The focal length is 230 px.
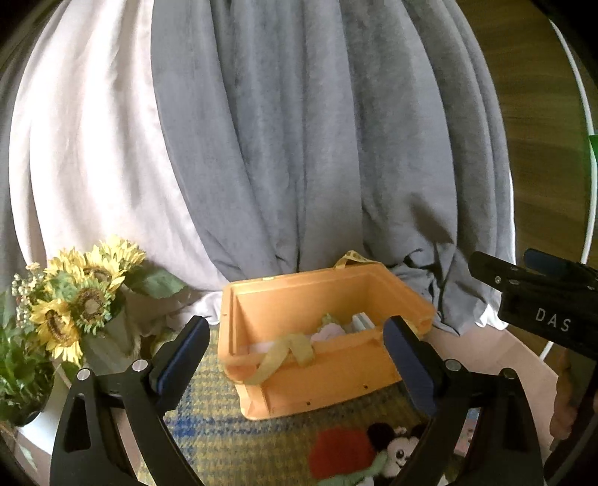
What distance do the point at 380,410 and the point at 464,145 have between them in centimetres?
46.6

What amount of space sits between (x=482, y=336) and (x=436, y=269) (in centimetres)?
20.5

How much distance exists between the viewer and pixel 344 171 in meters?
0.360

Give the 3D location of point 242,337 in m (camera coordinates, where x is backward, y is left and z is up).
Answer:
(-0.345, 0.086, -0.134)

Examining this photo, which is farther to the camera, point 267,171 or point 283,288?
point 283,288

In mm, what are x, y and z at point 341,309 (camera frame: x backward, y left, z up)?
(-442, -90, -110)

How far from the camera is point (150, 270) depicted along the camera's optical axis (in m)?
0.372

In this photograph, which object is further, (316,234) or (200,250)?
(200,250)

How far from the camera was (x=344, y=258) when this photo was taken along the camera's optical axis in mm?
414

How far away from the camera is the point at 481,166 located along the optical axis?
281 mm

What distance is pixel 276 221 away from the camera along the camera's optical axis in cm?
40.6

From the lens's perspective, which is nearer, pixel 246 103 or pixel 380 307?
pixel 246 103

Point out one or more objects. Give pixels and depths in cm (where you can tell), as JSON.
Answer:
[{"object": "orange bin", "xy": [317, 381], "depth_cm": 27.2}, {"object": "plaid mat", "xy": [216, 430], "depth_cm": 24.8}, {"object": "mouse plush toy", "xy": [395, 445]}, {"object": "yellow strap", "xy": [284, 351], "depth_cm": 22.8}, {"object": "white hoop", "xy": [593, 186]}]

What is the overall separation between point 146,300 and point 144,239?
0.156 m

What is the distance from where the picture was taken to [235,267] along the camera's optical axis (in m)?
0.463

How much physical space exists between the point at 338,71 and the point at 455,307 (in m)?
0.520

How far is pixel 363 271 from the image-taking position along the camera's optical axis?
0.429m

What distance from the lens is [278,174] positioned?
37.2 centimetres
